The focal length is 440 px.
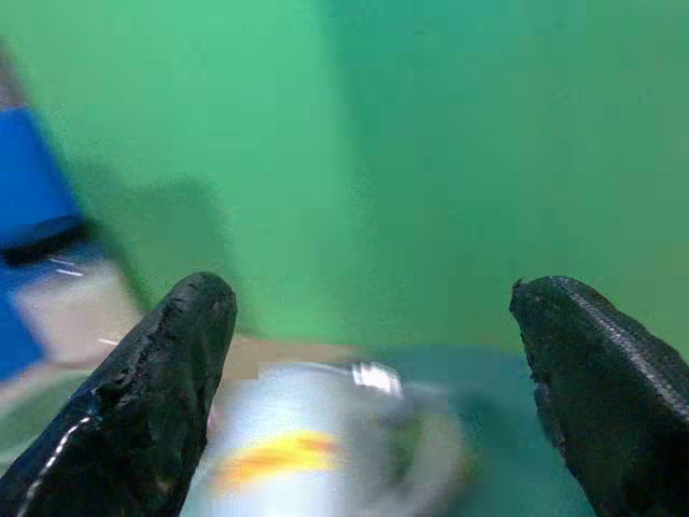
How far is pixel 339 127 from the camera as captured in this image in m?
0.309

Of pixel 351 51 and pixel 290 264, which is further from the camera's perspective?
pixel 290 264

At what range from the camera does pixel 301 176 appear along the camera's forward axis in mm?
343

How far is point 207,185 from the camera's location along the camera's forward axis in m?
0.400

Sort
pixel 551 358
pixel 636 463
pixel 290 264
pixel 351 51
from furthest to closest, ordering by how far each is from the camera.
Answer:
pixel 290 264
pixel 351 51
pixel 551 358
pixel 636 463

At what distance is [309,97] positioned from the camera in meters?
0.310

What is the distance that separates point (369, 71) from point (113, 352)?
0.257 meters

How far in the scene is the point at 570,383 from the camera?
0.257 ft

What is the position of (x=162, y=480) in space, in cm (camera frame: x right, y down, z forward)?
(-2.8, 3.4, 6.6)

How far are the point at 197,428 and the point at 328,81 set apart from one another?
0.879 feet

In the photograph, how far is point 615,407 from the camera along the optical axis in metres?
0.067

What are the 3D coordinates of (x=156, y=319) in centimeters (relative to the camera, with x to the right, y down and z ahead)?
(-3.3, 1.1, 7.5)

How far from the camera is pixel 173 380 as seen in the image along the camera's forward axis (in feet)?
0.227

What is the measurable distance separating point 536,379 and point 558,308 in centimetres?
1.8

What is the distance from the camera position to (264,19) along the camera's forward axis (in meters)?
0.300

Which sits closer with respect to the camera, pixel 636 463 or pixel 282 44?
pixel 636 463

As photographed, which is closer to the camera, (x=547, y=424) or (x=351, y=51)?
(x=547, y=424)

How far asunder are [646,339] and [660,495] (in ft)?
0.073

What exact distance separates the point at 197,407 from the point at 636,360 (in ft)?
0.236

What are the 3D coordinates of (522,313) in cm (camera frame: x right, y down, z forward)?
(3.9, 1.3, 9.6)

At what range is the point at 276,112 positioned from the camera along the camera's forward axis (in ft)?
1.077

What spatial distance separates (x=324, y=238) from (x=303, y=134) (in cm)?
8.5

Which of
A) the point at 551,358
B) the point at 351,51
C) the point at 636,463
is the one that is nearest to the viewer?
the point at 636,463
